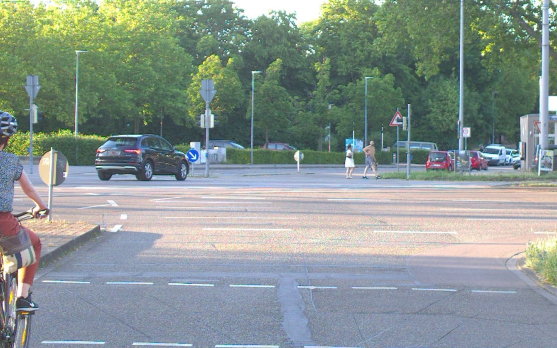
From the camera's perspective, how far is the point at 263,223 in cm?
2651

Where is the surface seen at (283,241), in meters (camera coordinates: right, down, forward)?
(0.07, 1.07, 23.00)

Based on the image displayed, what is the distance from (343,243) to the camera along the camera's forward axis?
2306 cm

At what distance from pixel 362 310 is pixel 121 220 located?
13402 mm

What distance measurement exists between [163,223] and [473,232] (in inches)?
223

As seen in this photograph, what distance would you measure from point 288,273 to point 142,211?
1249cm

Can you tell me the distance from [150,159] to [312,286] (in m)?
32.0

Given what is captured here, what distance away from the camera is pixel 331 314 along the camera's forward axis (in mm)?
13864

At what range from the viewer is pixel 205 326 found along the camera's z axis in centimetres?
1268

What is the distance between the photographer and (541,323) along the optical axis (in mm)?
13598

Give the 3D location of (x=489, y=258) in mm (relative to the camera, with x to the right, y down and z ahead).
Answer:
(3059, 1217, 20578)

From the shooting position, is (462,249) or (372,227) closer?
(462,249)

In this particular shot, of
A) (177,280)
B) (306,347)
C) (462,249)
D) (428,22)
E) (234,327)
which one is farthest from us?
(428,22)

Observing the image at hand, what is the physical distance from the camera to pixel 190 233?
24.2 metres

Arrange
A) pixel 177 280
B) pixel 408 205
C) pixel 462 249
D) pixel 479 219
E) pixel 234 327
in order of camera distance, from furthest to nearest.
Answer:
pixel 408 205
pixel 479 219
pixel 462 249
pixel 177 280
pixel 234 327

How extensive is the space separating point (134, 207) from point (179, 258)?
11.6 m

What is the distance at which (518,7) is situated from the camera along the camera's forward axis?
69.7m

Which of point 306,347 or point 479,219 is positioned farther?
point 479,219

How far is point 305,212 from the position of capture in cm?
2968

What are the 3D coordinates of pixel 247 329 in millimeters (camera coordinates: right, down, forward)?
(-275, 1361, 12525)

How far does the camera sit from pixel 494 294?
1602 cm

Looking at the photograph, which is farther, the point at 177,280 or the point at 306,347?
the point at 177,280

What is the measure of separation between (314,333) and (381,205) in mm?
20313
